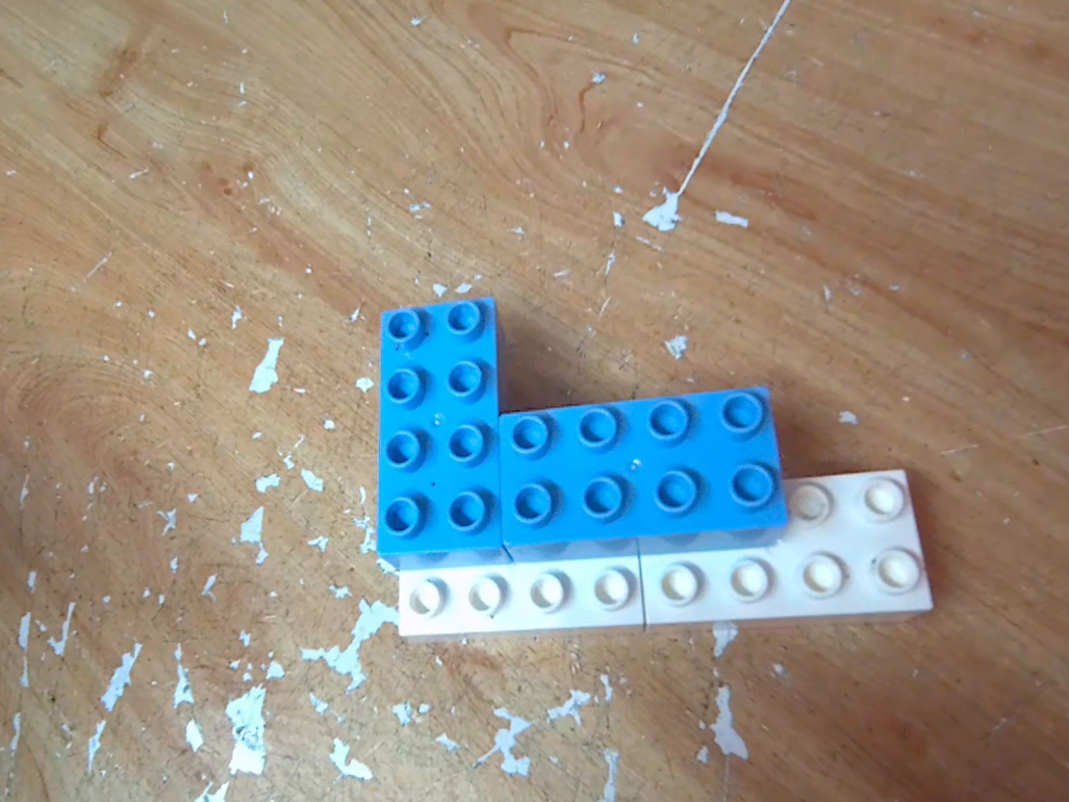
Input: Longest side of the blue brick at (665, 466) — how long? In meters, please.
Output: I'd guess 0.063 m.
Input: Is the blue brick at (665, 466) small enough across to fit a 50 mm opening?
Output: Yes
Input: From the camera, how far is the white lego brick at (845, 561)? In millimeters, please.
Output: Close to 175 mm.
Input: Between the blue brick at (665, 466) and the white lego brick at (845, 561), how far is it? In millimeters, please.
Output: I get 54 mm.
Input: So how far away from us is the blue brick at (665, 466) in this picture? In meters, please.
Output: Looks like 0.164 m.
